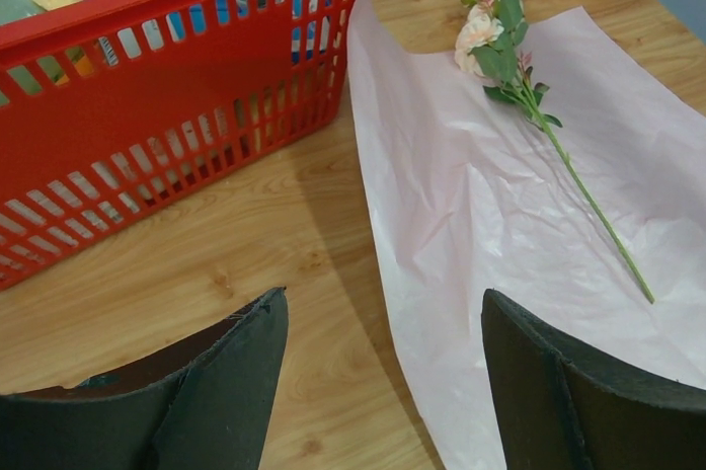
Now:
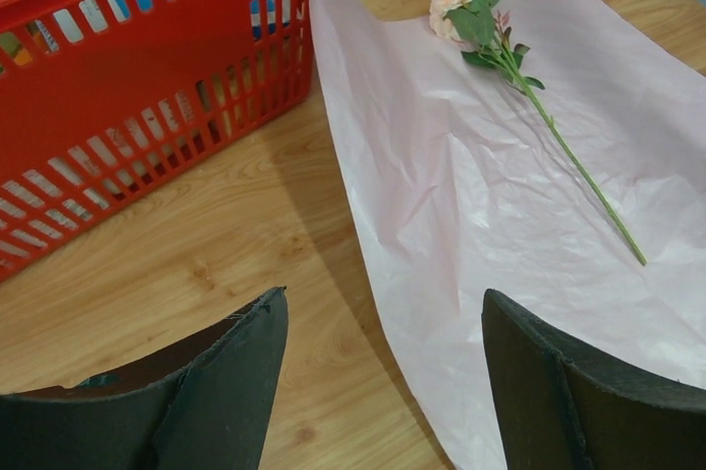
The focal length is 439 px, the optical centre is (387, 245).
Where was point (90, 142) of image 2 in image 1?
[132, 149]
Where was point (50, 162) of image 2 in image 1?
[93, 166]
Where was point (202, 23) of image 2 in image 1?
[247, 47]
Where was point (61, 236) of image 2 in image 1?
[92, 236]
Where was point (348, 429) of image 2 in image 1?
[354, 445]
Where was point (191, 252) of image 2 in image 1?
[213, 260]
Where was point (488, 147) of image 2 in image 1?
[505, 178]
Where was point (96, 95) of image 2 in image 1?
[144, 106]
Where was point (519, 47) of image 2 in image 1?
[539, 85]
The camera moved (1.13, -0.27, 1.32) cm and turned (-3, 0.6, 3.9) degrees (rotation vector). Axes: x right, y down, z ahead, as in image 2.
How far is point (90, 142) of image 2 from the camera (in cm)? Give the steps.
In image 1: (132, 149)
Lens distortion: small
Corrected for the turn = (132, 149) rotated by (3, -0.6, -3.9) degrees = (116, 142)
Disparity in x = 116 - 90 = 26 px
Pixels from centre = 116 - 387 = -271 px
Depth = (focal length · move right - pixels from centre · move ahead) / disparity = (439 · 1.13 - (-271) · 1.32) / 26 = (496.07 - (-357.72)) / 26 = 853.79 / 26 = 32.8 cm
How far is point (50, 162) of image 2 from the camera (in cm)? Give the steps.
In image 1: (93, 166)
Lens distortion: small
Corrected for the turn = (93, 166) rotated by (3, -0.6, -3.9) degrees = (78, 162)
Disparity in x = 78 - 50 = 28 px
Pixels from centre = 78 - 387 = -309 px
Depth = (focal length · move right - pixels from centre · move ahead) / disparity = (439 · 1.13 - (-309) · 1.32) / 28 = (496.07 - (-407.88)) / 28 = 903.95 / 28 = 32.3 cm
